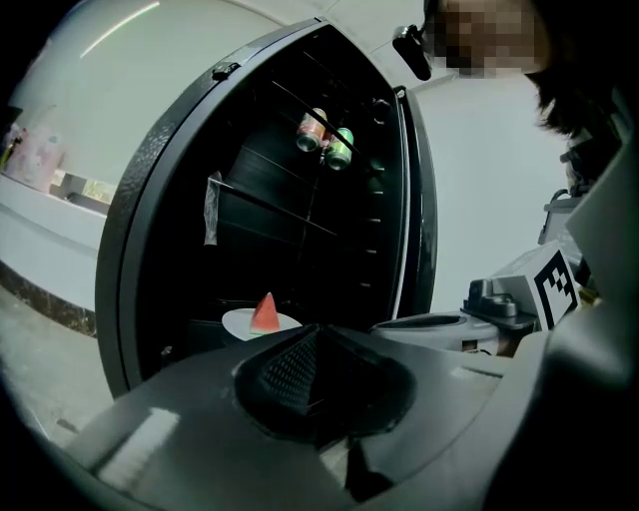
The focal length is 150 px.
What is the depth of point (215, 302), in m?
0.33
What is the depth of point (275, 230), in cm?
42.5
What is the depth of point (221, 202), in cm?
32.9
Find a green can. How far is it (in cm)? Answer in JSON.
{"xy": [337, 157], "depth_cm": 33.4}
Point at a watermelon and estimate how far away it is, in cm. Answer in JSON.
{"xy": [265, 321], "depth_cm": 23.3}
